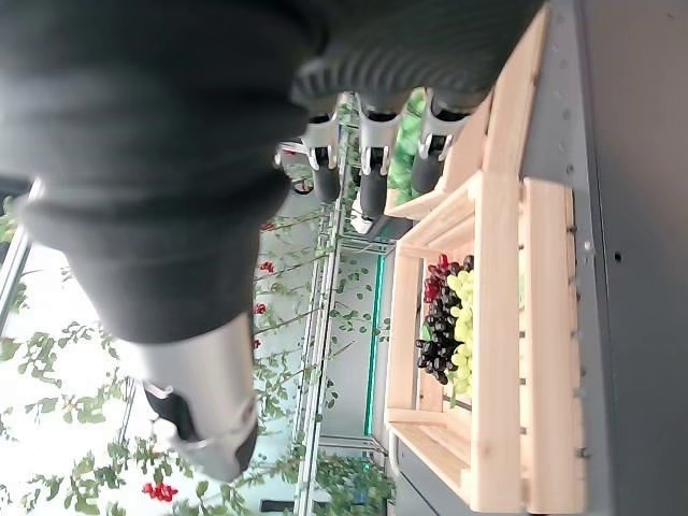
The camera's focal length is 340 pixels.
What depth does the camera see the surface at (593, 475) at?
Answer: 29.0 cm
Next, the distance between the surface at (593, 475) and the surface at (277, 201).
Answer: 37.7 cm
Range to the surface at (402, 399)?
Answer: 59.2 cm
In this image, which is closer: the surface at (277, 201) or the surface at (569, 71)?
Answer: The surface at (277, 201)
